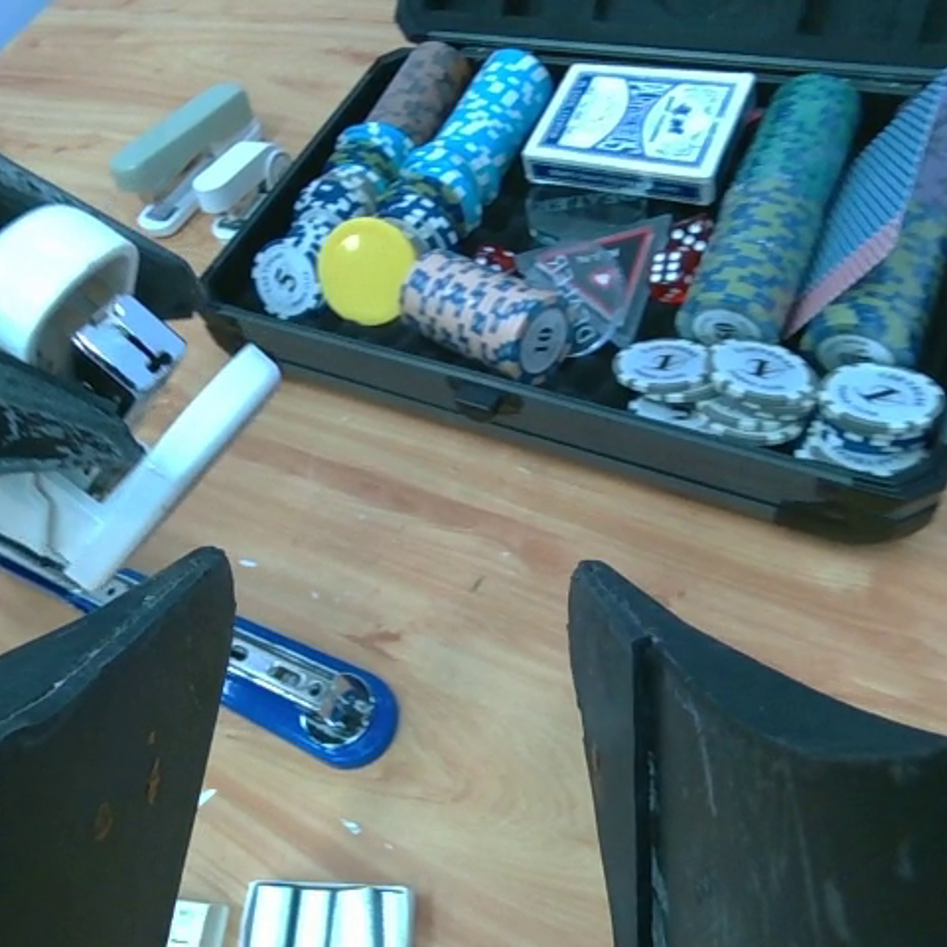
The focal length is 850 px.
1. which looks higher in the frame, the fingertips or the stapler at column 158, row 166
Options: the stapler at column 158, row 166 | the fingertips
the stapler at column 158, row 166
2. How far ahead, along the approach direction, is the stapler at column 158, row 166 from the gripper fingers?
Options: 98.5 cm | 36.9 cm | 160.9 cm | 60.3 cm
36.9 cm
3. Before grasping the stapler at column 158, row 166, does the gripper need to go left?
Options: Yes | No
Yes
